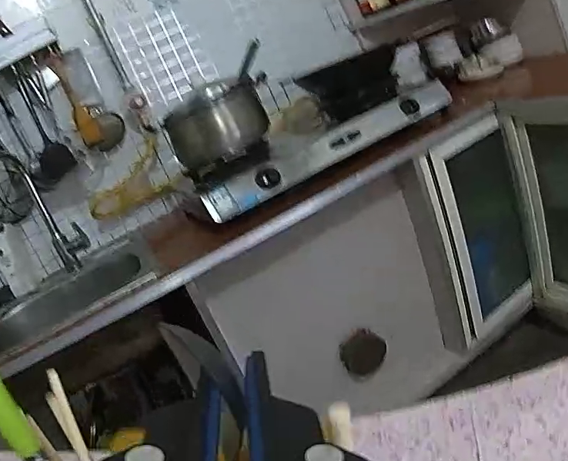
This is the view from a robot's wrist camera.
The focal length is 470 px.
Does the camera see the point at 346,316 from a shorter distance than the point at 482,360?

yes

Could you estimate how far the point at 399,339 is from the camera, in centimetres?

122

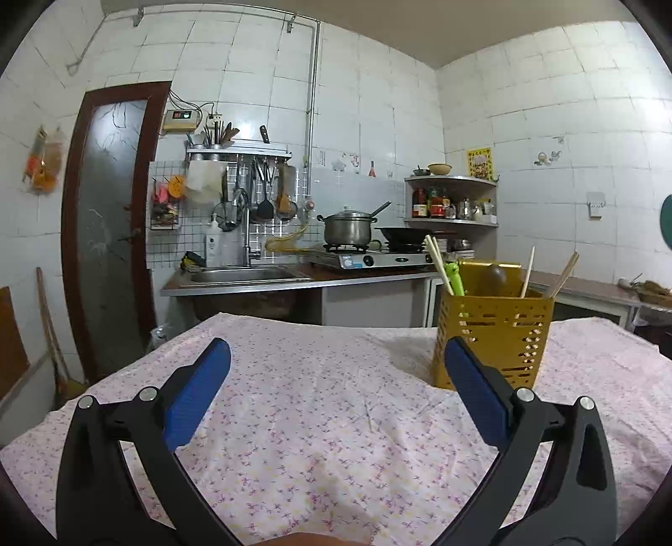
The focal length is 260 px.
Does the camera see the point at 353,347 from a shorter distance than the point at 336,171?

yes

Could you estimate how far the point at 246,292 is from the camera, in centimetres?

95

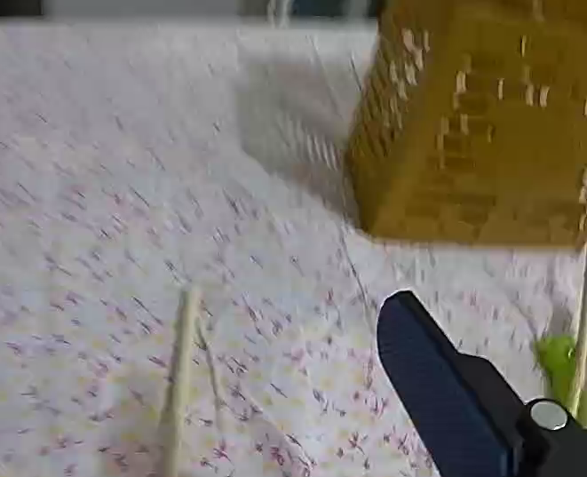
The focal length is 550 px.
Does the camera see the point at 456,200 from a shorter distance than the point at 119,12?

yes

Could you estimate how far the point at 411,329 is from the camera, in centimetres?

11

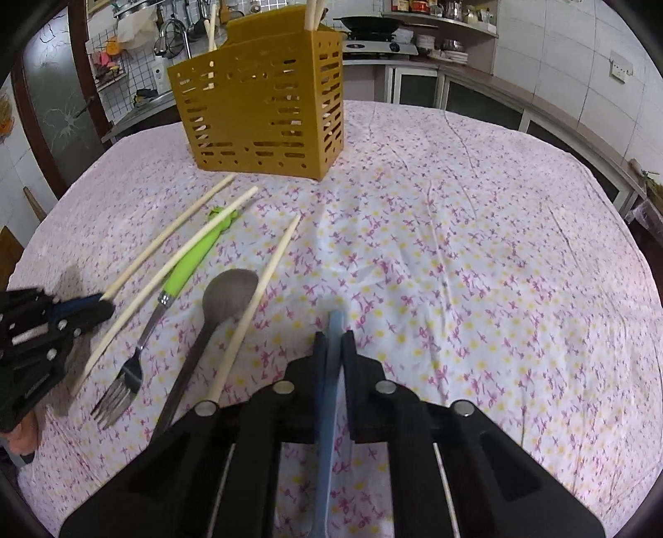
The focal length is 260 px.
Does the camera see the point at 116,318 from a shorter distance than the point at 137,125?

yes

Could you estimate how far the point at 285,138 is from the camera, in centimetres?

19

